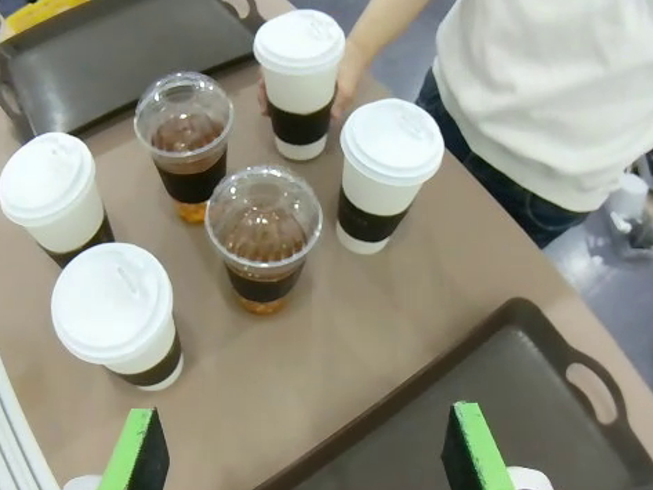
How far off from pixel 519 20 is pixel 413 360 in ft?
1.29

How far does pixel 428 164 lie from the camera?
1.355ft

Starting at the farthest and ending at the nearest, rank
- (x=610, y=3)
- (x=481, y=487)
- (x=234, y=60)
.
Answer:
(x=234, y=60), (x=610, y=3), (x=481, y=487)

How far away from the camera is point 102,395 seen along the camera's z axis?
0.44m

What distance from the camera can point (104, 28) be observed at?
69.8cm

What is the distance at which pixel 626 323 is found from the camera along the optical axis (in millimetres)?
1608

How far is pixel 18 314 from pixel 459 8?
0.67m

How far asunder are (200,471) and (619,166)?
60.9 centimetres

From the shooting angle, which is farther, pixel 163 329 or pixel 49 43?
pixel 49 43

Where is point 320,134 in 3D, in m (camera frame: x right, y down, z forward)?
(-0.006, -0.121, 0.537)

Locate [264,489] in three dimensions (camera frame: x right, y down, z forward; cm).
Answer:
(-5.3, 20.9, 39.2)

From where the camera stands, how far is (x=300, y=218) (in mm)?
376

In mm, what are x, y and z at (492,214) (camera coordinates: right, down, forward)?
(205, -39, 597)

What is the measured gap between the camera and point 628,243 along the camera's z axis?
1.75m

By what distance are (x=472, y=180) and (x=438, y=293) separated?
6.81 inches

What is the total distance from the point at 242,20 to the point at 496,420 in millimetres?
659

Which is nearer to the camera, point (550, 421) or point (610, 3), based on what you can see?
point (610, 3)

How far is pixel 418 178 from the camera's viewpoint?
41.2cm

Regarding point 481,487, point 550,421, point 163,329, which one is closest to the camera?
point 481,487

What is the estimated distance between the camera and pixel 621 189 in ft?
5.63

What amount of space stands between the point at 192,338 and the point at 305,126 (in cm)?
24.1

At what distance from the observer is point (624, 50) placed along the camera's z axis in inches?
16.78

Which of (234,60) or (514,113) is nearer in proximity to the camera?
(514,113)
